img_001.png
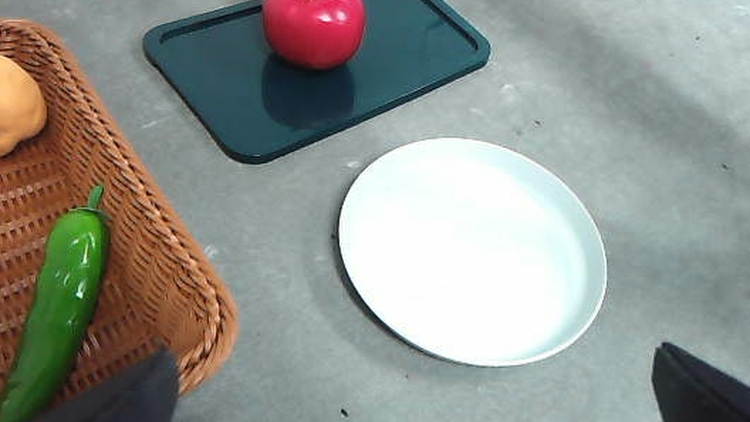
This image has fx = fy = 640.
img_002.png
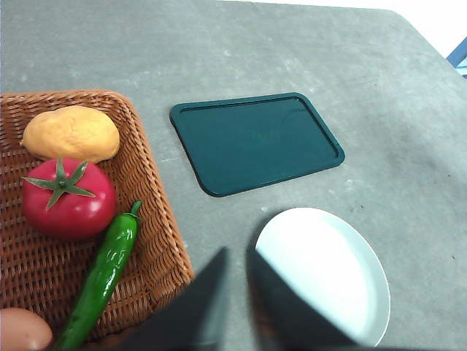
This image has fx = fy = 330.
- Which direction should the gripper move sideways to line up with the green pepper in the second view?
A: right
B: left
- B: left
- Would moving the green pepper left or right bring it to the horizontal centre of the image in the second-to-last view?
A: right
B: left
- A: right
